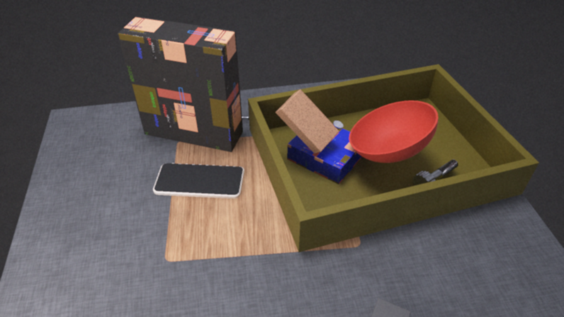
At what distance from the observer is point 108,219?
737 millimetres

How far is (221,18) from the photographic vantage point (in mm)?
2587

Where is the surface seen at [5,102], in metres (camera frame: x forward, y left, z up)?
(2.020, 1.217, 0.248)

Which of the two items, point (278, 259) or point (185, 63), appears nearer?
point (278, 259)

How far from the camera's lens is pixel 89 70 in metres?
2.202

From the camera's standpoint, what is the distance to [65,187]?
0.788 meters

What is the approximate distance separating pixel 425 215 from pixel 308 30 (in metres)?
1.930

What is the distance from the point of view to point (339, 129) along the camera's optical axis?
83.5 cm

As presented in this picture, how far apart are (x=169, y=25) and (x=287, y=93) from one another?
242 mm

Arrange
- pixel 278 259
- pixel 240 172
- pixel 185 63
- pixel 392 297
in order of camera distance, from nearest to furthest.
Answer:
pixel 392 297, pixel 278 259, pixel 185 63, pixel 240 172

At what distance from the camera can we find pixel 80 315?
61.9cm

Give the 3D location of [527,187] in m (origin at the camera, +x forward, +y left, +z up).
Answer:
(1.657, -0.889, -0.106)

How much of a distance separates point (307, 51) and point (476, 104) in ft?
5.182

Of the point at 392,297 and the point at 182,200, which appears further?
the point at 182,200

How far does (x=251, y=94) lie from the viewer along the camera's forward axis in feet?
3.229

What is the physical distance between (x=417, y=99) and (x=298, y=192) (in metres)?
0.367

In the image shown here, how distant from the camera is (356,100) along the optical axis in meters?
0.914

